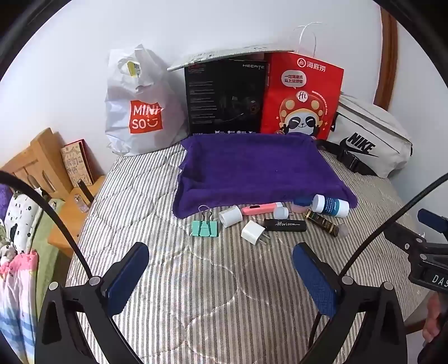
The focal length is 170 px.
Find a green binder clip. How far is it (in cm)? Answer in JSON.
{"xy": [204, 228], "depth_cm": 27.6}
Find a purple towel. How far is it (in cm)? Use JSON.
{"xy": [226, 170], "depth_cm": 38.4}
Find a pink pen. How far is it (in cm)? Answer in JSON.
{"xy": [266, 207], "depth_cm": 30.0}
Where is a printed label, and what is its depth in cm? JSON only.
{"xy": [145, 119], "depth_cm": 35.0}
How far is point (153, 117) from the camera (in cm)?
35.0
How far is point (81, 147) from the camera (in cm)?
53.4
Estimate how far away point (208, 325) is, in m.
0.181
